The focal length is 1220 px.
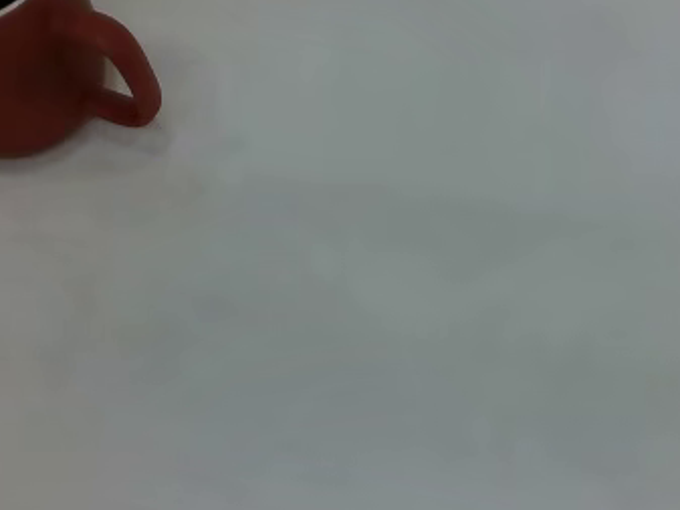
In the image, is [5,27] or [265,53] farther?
[265,53]

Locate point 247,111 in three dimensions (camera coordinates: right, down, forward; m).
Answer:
(-0.044, -0.068, 0.585)

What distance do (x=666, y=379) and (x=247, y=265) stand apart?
187 millimetres

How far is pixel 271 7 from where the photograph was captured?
61.9 centimetres

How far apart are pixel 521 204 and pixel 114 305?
18.7cm

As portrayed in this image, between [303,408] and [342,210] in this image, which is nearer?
[303,408]

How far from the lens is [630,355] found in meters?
0.515

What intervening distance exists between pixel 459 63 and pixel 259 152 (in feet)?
0.356

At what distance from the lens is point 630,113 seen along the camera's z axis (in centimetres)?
58.1

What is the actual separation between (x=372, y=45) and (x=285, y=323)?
0.523 feet

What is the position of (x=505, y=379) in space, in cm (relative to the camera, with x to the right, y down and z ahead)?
(6.9, 5.2, 51.0)

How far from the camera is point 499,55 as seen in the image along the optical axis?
0.601 m

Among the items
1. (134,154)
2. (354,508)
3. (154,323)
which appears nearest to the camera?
(354,508)

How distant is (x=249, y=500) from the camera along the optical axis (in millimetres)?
484

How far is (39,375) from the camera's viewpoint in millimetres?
515

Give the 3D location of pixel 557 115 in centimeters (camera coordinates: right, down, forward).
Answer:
(10.3, -6.6, 58.1)

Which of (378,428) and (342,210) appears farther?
(342,210)

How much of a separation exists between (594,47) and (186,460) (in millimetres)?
284

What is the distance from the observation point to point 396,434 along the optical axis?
498mm

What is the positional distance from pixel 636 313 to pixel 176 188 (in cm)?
21.3

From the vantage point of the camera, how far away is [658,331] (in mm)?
520

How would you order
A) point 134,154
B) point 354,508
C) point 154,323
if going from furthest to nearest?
1. point 134,154
2. point 154,323
3. point 354,508

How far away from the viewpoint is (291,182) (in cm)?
56.4
